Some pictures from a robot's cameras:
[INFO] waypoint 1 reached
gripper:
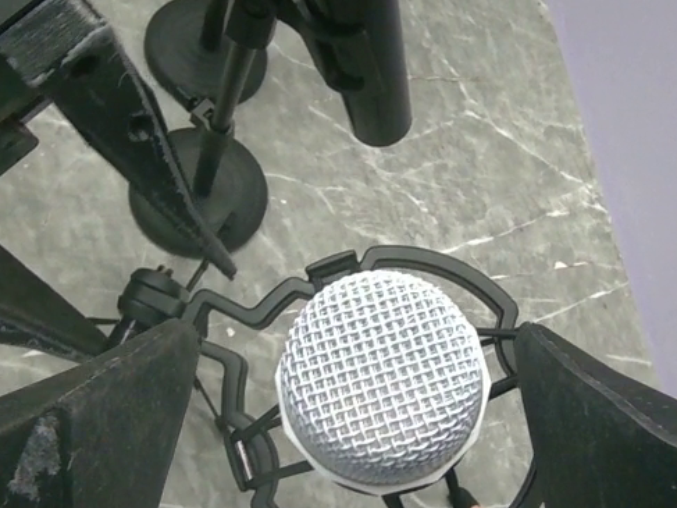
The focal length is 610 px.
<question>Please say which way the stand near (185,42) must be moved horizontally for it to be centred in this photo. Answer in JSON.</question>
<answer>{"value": "right"}</answer>
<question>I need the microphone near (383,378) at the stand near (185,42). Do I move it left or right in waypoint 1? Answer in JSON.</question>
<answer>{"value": "left"}</answer>
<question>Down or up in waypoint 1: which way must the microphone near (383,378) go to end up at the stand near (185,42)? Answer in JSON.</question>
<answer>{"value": "up"}</answer>
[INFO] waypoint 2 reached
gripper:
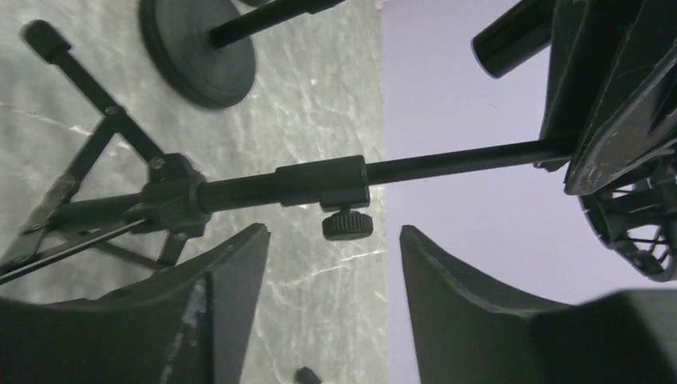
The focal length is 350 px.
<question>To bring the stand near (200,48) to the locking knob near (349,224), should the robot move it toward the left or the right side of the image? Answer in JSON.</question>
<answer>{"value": "right"}</answer>
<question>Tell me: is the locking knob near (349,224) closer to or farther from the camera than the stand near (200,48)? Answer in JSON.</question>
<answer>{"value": "closer"}</answer>
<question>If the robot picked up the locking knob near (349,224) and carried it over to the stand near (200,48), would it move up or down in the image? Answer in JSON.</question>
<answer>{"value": "up"}</answer>
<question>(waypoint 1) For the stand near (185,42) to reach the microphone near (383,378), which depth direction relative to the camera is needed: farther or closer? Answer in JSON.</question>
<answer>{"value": "closer"}</answer>
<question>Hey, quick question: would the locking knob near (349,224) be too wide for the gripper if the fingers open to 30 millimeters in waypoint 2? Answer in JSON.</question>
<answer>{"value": false}</answer>
